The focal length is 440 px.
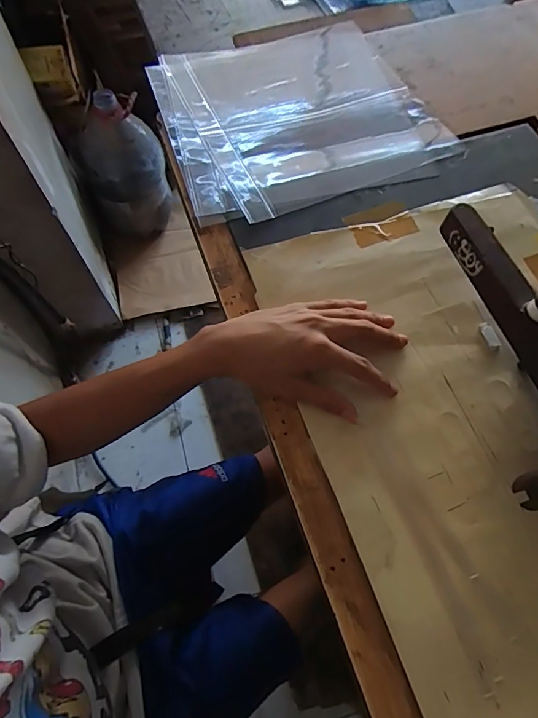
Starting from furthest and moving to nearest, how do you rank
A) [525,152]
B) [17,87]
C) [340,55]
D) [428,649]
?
[17,87] > [340,55] > [525,152] > [428,649]

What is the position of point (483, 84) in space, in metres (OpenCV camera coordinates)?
(0.273, -0.349, 0.559)

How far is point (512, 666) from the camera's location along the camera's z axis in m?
0.314

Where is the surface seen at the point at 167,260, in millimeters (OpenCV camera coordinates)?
(-349, -339, 1509)

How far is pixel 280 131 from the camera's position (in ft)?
1.825

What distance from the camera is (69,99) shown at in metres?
1.165

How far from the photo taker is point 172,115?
0.533 metres

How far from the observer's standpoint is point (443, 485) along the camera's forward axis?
0.362 meters

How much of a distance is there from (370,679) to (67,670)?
0.269m

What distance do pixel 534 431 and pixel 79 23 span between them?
1.547 metres

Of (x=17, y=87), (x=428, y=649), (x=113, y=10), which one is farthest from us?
(x=113, y=10)

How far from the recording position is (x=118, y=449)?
1.224 meters

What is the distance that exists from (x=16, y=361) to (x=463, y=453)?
95.0 centimetres

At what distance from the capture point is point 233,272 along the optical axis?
1.462ft

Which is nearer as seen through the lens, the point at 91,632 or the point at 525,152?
the point at 91,632

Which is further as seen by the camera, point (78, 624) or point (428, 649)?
point (78, 624)

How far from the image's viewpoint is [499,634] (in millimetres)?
321

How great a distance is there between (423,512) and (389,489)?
31 mm

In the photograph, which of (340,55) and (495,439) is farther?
(340,55)

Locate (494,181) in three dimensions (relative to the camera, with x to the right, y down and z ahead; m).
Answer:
(0.256, -0.201, 0.497)

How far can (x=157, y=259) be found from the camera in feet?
4.904

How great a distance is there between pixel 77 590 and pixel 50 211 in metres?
0.762

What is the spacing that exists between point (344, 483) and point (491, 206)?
345 millimetres
